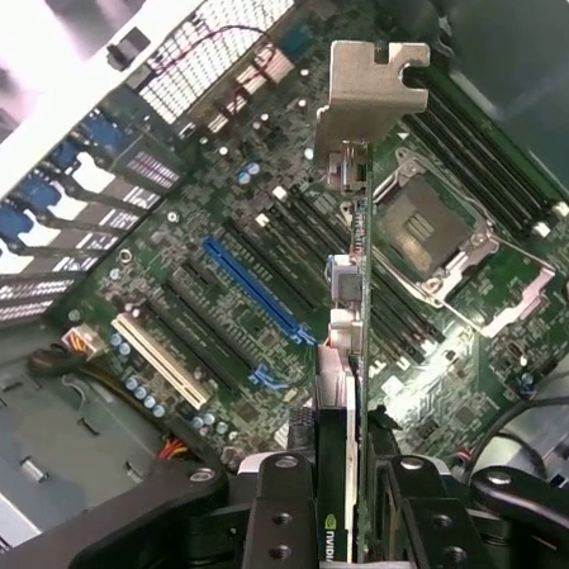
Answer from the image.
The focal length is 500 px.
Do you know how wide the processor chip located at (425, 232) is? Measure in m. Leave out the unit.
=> 0.058
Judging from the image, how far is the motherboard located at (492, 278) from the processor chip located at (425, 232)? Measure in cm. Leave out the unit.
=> 5.9
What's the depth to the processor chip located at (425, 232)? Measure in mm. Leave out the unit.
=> 359
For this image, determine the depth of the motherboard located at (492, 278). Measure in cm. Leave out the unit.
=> 36.0
